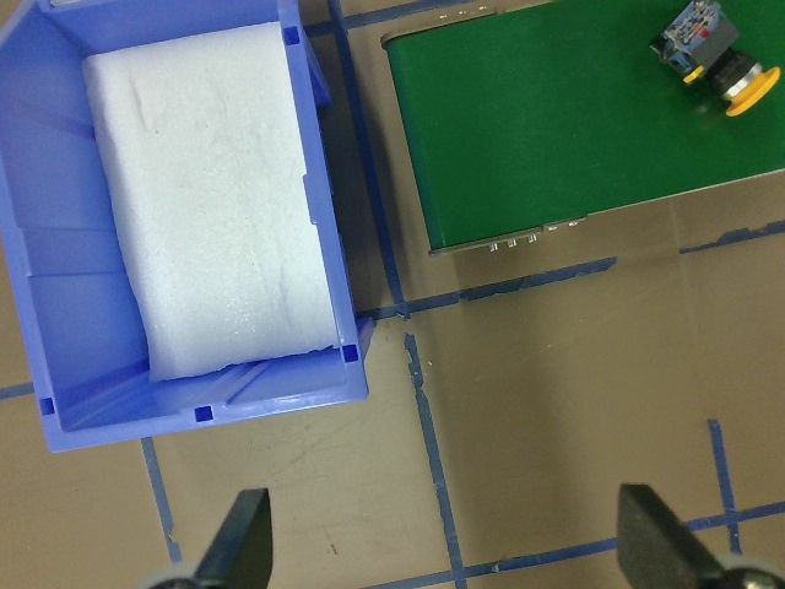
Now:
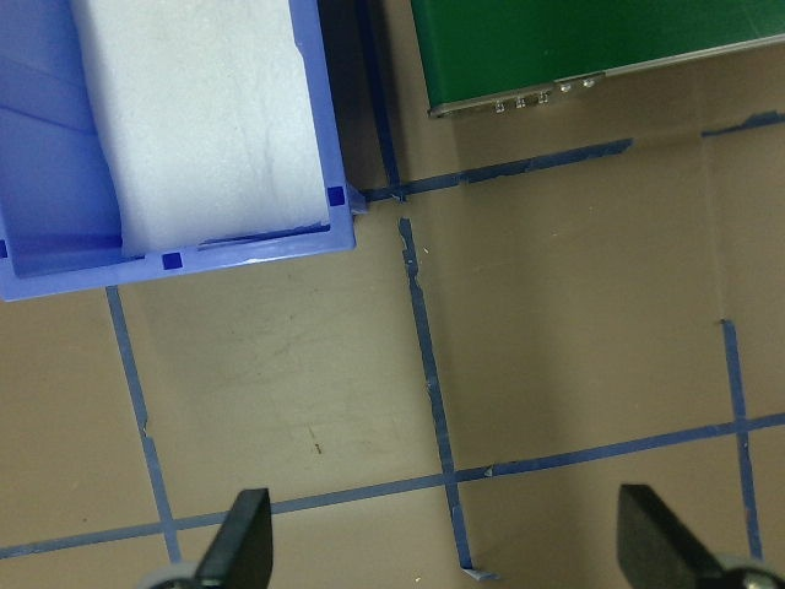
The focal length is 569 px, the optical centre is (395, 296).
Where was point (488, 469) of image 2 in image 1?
[495, 565]
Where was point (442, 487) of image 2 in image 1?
[451, 583]
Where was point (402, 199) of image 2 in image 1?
[407, 317]
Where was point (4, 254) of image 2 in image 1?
[51, 411]
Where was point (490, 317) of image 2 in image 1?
[491, 422]
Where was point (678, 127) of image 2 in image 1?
[658, 245]
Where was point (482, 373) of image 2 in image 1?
[486, 475]
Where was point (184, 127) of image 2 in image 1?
[206, 263]
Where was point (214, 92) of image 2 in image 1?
[233, 232]
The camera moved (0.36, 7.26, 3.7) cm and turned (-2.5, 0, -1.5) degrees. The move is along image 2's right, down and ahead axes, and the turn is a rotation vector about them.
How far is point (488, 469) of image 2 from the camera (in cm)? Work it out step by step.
In image 1: (495, 565)
Lens distortion: small
With the camera's turn undone = (495, 565) rotated by (2.5, 0, 1.5) degrees = (486, 538)
Parallax in y = 538 − 469 = 69 px
Pixels from centre = 538 − 296 = 242 px
Depth = (focal length × move down − pixels from centre × move ahead) ÷ parallax = (569 × 7.26 − 242 × 3.7) ÷ 69 = (4130.94 − 895.4) ÷ 69 = 3235.54 ÷ 69 = 46.9 cm
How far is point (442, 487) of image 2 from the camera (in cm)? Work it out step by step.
In image 1: (451, 583)
Lens distortion: small
With the camera's turn undone = (451, 583) rotated by (2.5, 0, 1.5) degrees = (443, 554)
Parallax in y = 554 − 487 = 67 px
Pixels from centre = 554 − 296 = 258 px
Depth = (focal length × move down − pixels from centre × move ahead) ÷ parallax = (569 × 7.26 − 258 × 3.7) ÷ 67 = (4130.94 − 954.6) ÷ 67 = 3176.34 ÷ 67 = 47.4 cm
